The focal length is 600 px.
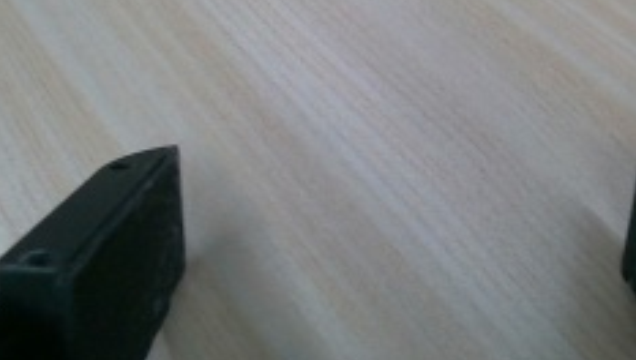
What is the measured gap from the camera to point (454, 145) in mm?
114

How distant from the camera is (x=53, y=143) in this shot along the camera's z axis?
0.387ft

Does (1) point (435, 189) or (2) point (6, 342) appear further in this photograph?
(1) point (435, 189)

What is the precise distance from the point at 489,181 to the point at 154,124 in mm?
66

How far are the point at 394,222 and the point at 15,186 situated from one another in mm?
71

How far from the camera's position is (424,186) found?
0.111 metres

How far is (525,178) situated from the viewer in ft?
0.362

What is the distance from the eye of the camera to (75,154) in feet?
0.383

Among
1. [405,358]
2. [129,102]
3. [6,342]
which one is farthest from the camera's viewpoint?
[129,102]

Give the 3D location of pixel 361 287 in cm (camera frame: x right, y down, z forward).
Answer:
(0.8, 1.8, 10.4)

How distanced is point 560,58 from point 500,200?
0.118 ft

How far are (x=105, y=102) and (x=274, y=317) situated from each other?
0.184 ft

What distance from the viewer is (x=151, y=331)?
0.255 feet

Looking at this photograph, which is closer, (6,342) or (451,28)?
(6,342)

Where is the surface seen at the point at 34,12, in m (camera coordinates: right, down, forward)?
(-0.063, -0.037, 0.131)

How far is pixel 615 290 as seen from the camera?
0.102m

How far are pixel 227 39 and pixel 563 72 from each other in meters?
0.071

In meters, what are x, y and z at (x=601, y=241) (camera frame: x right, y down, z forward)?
(0.051, 0.011, 0.105)

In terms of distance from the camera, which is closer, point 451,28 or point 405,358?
point 405,358

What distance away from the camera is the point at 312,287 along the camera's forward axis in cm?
10.4

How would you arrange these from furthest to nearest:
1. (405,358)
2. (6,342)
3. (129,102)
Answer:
1. (129,102)
2. (405,358)
3. (6,342)

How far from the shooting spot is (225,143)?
0.381ft
